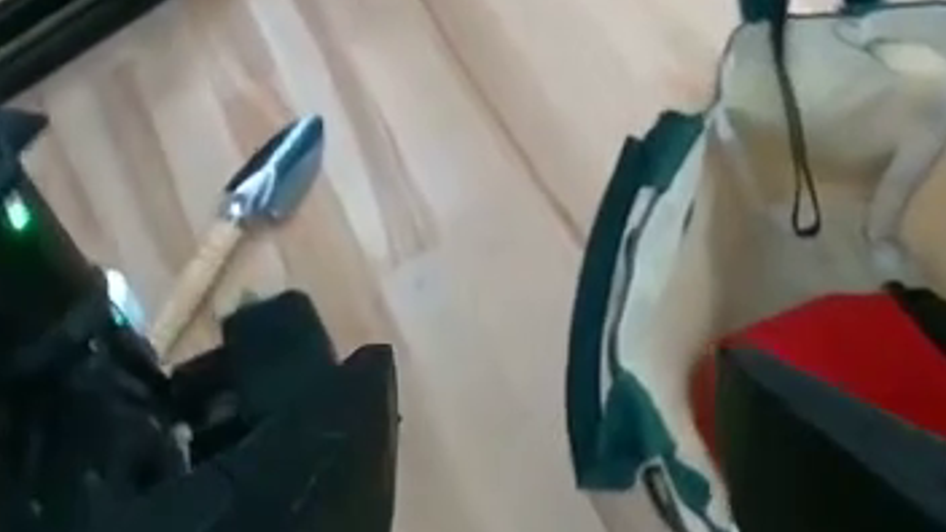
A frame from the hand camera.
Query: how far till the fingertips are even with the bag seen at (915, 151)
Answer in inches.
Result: 8.9
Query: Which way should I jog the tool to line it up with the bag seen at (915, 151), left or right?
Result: right
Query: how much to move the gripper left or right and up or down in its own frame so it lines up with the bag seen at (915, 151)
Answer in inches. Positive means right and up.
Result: 5.9, -1.1
